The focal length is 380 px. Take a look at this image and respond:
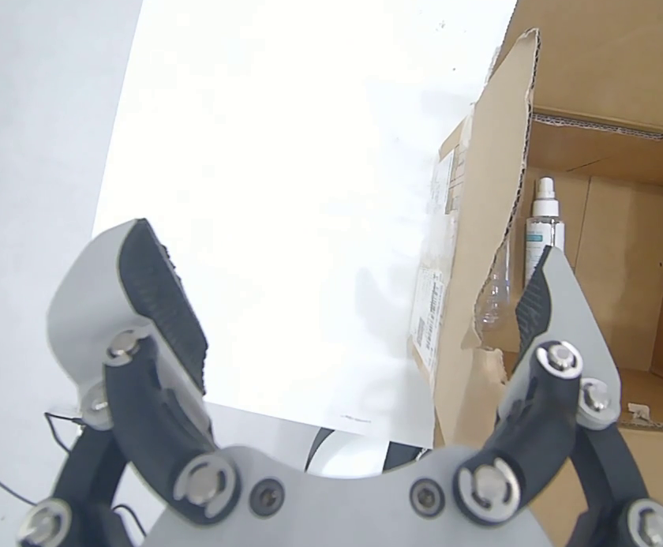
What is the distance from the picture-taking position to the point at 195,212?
456mm

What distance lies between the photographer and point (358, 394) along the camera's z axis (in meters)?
0.466

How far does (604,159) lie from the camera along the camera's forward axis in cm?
34.1

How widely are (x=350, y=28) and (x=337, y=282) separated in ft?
1.000

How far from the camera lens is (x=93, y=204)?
3.609 feet

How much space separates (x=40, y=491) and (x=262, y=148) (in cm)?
134.8

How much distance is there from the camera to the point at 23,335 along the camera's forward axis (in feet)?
3.771

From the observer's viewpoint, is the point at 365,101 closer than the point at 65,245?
Yes

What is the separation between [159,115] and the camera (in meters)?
0.445

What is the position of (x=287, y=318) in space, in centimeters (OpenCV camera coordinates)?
(-5.2, 5.3, 46.2)

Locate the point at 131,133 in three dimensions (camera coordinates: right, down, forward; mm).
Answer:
(-243, -168, 449)

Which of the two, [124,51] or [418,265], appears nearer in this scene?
[418,265]

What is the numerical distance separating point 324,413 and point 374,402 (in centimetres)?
6.1

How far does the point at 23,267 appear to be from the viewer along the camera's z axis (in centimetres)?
113.3

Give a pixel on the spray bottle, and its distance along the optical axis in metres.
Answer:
(540,223), 0.394 metres

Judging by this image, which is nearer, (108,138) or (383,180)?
(383,180)

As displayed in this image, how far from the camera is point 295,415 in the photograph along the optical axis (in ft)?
1.560

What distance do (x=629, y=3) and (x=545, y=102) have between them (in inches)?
3.09
